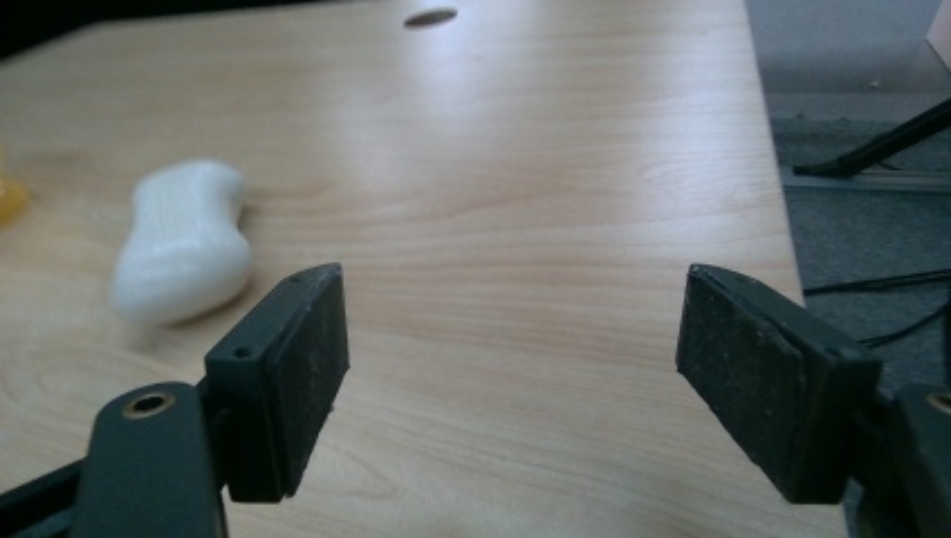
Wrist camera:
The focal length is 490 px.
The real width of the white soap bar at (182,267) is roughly 4.6 centimeters.
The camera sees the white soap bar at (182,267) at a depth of 17.0 centimeters.
